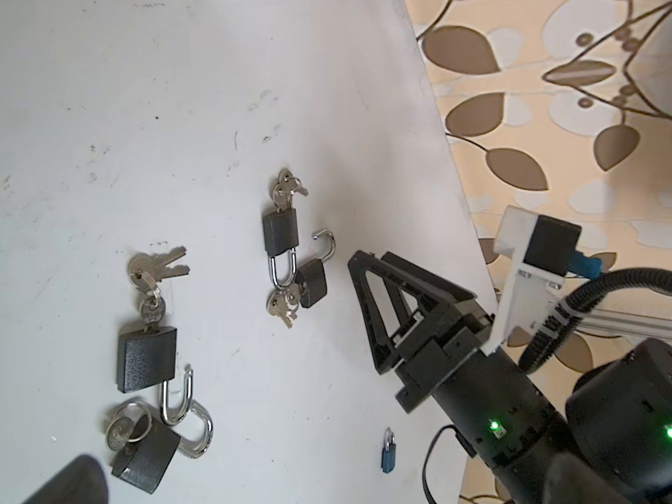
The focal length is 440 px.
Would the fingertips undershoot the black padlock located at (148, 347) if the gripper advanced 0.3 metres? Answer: no
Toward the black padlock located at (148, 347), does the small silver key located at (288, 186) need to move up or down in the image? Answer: down
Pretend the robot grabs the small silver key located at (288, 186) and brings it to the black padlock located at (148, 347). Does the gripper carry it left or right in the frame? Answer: left
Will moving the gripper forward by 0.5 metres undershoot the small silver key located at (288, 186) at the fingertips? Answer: no
